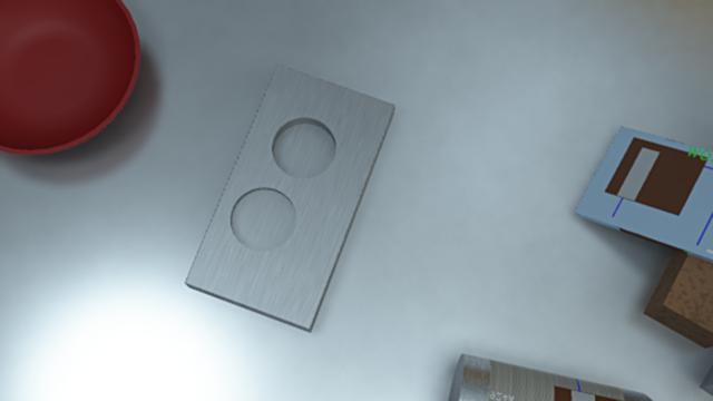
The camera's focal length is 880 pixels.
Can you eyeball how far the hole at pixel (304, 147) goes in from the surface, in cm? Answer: 1.1 centimeters
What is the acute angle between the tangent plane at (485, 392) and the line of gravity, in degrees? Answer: 74°
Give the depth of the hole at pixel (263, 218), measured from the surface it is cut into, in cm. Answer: 0.6 centimeters
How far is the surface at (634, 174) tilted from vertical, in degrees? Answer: 61°
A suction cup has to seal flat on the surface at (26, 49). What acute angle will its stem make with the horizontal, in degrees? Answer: 90°
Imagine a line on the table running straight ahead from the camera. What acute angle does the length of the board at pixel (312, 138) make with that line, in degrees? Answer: 18°
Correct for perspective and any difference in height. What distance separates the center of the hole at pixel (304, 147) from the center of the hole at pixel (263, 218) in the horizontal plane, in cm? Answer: 5.2 centimeters
